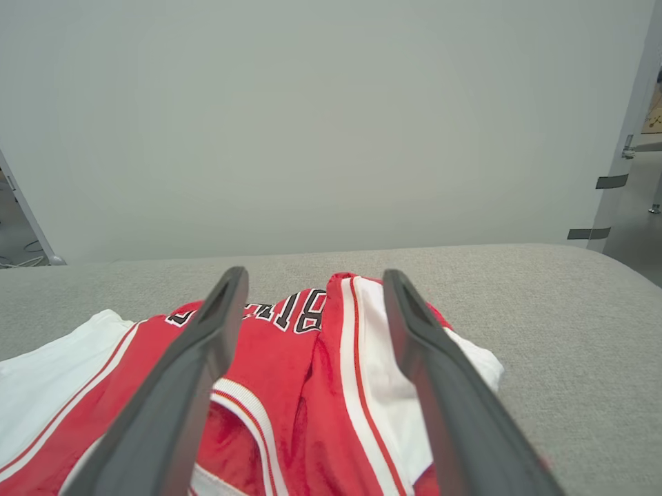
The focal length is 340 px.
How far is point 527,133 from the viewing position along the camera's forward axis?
1.782ft

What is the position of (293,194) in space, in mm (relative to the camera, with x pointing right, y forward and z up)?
(-72, 637, 101)

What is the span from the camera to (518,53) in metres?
0.49

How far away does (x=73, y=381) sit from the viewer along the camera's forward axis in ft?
0.86

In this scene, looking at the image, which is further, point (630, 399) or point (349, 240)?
point (349, 240)

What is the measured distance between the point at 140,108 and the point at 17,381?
49.7 centimetres

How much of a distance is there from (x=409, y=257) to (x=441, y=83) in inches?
11.14

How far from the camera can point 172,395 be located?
0.06 meters

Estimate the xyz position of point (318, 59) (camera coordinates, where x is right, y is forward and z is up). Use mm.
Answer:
(-20, 520, 294)

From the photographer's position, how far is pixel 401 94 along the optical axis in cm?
53.4

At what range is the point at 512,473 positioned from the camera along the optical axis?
0.182 ft

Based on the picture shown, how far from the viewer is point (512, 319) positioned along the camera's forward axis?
0.32 m

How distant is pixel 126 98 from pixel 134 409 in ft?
2.26

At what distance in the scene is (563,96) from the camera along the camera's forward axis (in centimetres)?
51.3

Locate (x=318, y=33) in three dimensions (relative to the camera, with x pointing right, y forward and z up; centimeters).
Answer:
(-1.8, 50.2, 32.4)

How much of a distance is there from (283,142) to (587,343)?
1.632 feet

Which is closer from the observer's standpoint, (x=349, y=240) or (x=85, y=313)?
(x=85, y=313)

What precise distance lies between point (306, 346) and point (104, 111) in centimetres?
62.9

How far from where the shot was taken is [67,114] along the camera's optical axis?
1.977ft

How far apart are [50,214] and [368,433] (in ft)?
2.90

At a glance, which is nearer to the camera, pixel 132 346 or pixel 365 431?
pixel 365 431

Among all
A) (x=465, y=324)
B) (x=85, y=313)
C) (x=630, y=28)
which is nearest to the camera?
(x=465, y=324)

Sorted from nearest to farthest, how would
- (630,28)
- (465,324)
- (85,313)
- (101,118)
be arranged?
1. (465,324)
2. (85,313)
3. (630,28)
4. (101,118)
